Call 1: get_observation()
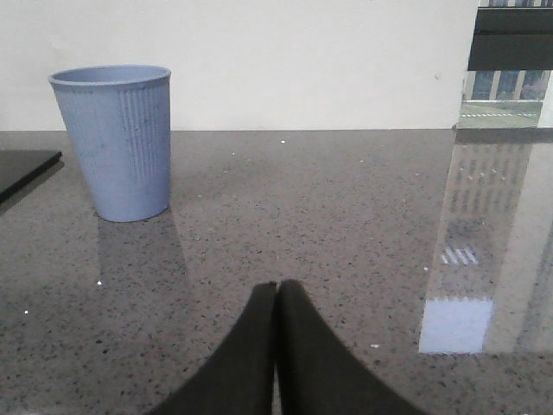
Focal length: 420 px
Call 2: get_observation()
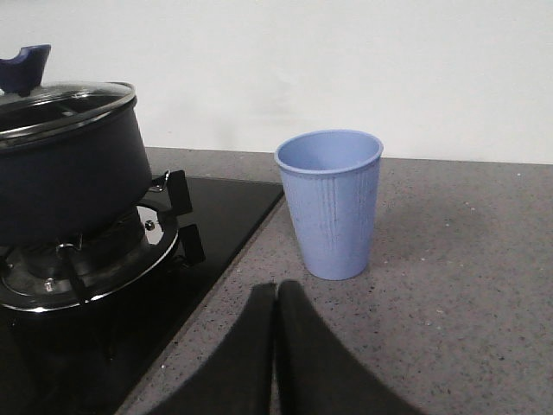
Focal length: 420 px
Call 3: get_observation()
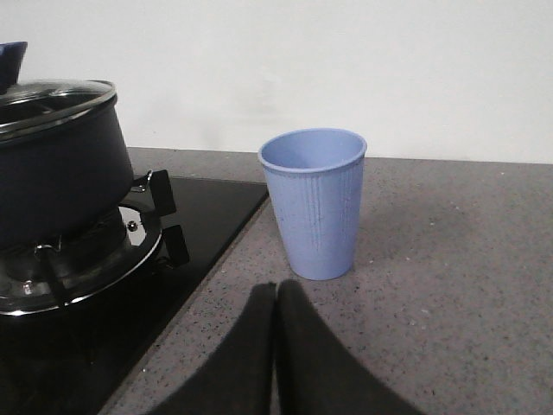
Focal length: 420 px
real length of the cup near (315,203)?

approximately 12.3 cm

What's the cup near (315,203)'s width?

approximately 6.5 cm

